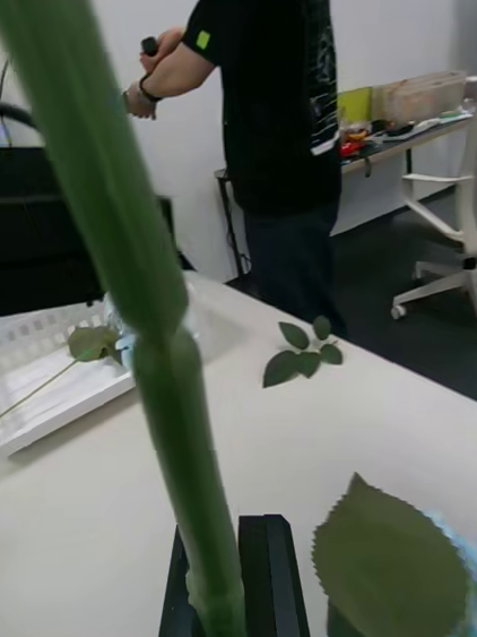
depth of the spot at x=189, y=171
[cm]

Around 231.5 centimetres.

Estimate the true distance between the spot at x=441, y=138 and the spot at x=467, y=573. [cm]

Around 359.0 centimetres.

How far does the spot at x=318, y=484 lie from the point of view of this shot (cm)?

Around 46.6 centimetres.

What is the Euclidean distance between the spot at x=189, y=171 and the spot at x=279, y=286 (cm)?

Around 141.5 centimetres.

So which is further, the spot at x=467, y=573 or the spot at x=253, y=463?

The spot at x=253, y=463.

